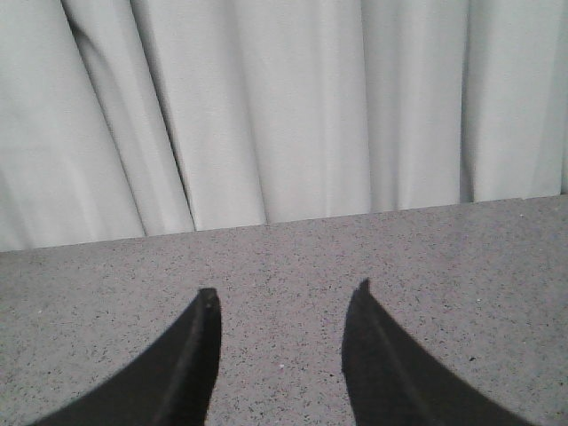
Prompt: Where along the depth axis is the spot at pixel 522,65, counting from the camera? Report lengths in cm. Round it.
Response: The depth is 56 centimetres.

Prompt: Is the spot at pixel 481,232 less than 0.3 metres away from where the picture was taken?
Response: No

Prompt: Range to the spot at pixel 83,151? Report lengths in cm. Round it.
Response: Roughly 58 centimetres.

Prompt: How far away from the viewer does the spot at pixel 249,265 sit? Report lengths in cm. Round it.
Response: That's 57 centimetres.

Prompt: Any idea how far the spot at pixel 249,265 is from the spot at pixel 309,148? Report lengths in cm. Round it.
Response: 18 centimetres or so.

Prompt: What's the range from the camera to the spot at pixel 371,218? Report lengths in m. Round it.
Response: It's about 0.64 metres away.

